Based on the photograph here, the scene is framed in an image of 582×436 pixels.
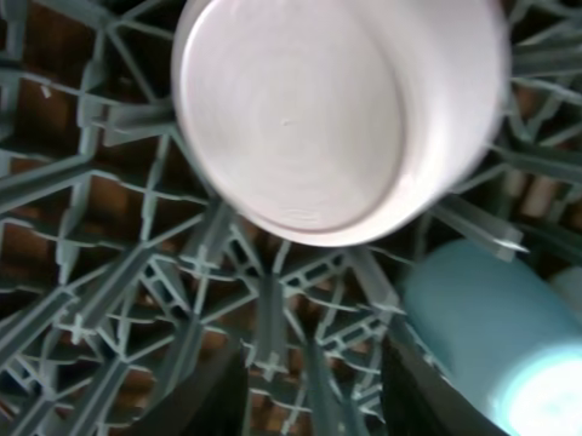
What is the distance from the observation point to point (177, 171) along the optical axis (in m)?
0.231

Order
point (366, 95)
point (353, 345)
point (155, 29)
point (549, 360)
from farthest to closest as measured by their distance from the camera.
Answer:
point (353, 345)
point (155, 29)
point (549, 360)
point (366, 95)

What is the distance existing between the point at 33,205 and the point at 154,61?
0.111 metres

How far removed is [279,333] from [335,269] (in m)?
0.064

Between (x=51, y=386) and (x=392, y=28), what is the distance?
280 mm

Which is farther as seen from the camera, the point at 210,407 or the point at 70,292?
the point at 70,292

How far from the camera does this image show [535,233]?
0.244 meters

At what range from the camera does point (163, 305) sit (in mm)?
247

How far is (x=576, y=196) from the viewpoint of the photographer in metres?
0.240

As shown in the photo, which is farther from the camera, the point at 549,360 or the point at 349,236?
the point at 549,360

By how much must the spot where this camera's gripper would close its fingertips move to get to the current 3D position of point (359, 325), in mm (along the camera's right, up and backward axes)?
(41, -38, -169)

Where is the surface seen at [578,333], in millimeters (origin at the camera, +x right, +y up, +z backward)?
(132, -53, -171)

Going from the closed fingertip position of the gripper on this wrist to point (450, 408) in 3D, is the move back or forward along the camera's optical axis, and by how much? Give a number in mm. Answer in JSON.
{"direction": "back", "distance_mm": 34}

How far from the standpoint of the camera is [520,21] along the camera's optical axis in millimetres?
206

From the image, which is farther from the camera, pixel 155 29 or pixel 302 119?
pixel 155 29

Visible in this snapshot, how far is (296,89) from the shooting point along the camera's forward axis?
0.373 feet

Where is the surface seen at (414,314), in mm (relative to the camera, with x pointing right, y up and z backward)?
(74, -57, -231)

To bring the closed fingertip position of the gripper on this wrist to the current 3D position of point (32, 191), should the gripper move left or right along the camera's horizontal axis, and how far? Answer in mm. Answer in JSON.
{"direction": "left", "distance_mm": 138}

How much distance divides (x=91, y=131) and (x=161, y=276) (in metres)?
0.091

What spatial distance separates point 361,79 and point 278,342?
0.457 feet

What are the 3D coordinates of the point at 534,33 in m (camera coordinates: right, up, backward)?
(0.134, 0.102, -0.207)

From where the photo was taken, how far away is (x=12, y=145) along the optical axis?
22.4 centimetres

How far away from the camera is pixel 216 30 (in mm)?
111

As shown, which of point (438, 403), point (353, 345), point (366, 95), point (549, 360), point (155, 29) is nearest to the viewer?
point (438, 403)

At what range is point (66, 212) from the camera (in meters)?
0.236

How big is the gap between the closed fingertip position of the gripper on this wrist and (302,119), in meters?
0.068

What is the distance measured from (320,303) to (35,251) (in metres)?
0.177
